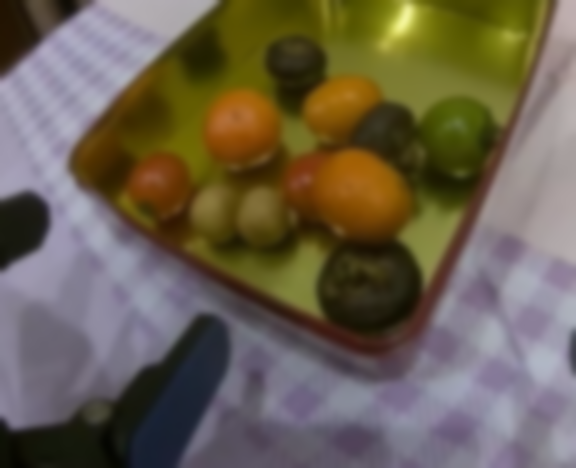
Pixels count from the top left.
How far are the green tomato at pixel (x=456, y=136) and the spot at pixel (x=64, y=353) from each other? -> 21.7 cm
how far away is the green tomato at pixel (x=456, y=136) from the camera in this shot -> 17.6 cm
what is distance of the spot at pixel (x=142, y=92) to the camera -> 21.6 cm
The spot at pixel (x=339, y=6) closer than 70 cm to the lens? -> yes
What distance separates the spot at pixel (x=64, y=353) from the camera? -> 20.1 cm
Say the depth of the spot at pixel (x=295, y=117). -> 23.8 cm
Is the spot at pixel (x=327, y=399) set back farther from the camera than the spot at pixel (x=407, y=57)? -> no
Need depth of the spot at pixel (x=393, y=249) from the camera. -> 16.2 cm
